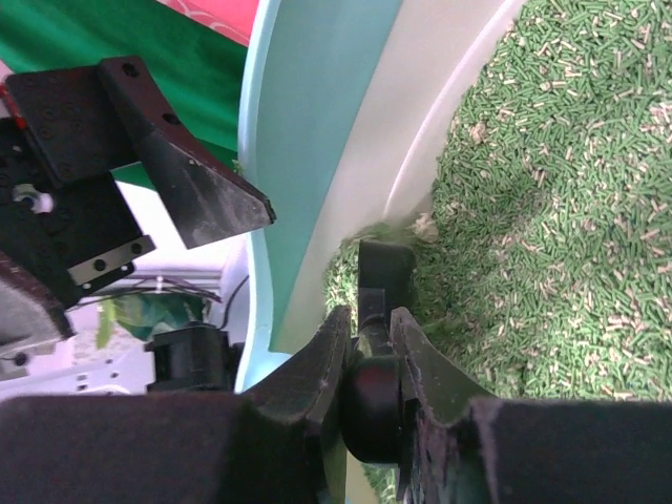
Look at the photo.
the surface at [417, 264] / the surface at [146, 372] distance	32.2 centimetres
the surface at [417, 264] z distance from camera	28.6 centimetres
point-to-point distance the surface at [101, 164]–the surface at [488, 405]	23.6 centimetres
